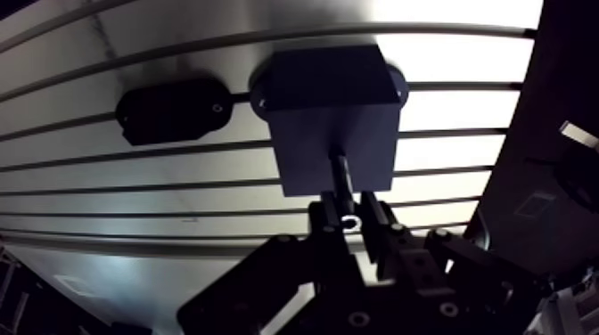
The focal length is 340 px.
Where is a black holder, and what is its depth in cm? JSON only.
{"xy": [169, 110], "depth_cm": 25.3}
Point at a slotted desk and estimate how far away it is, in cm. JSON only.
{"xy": [447, 117], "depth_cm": 26.4}
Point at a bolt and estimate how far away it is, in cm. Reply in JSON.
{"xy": [343, 178], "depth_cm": 18.7}
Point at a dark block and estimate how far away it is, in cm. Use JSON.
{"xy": [330, 99], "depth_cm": 18.4}
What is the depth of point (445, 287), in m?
0.09
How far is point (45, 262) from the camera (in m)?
0.52
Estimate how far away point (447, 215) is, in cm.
36.5
